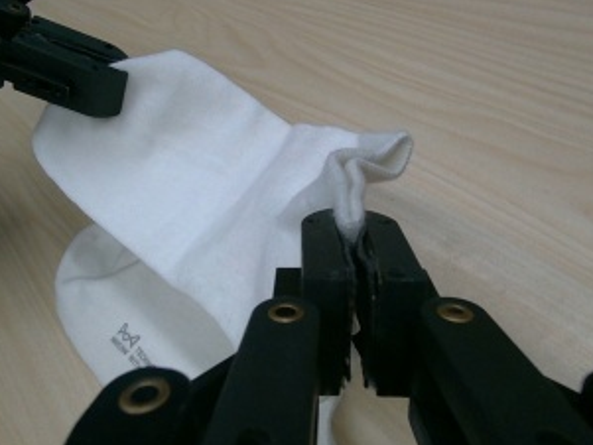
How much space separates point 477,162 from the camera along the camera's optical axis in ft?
0.670

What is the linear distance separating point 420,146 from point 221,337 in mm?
134

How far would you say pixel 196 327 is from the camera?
0.642ft

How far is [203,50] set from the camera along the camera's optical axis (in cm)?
30.4

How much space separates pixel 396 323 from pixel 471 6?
258 millimetres

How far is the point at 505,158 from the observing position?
0.661 feet

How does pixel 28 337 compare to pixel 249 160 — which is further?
pixel 28 337

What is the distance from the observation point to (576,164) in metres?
0.192

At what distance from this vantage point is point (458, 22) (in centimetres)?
25.7

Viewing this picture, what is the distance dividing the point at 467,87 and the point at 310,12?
0.428 ft

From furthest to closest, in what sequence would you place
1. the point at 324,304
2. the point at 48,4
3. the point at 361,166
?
1. the point at 48,4
2. the point at 361,166
3. the point at 324,304

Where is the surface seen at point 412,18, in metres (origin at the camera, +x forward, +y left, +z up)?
(0.269, -0.074, 0.130)

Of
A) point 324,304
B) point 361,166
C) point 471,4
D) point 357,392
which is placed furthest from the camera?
point 471,4

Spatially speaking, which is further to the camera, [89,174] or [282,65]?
[282,65]

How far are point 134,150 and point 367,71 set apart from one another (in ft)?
0.477

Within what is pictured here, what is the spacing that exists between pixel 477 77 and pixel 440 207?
0.287 ft

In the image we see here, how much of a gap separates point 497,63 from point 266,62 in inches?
5.53

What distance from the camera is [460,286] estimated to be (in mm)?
176

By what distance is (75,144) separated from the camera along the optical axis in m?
0.183

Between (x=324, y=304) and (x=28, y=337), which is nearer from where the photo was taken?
(x=324, y=304)

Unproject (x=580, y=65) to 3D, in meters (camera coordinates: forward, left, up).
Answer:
(0.219, -0.149, 0.083)

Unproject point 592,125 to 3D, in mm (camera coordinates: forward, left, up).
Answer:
(200, -142, 47)

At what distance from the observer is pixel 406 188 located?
207mm
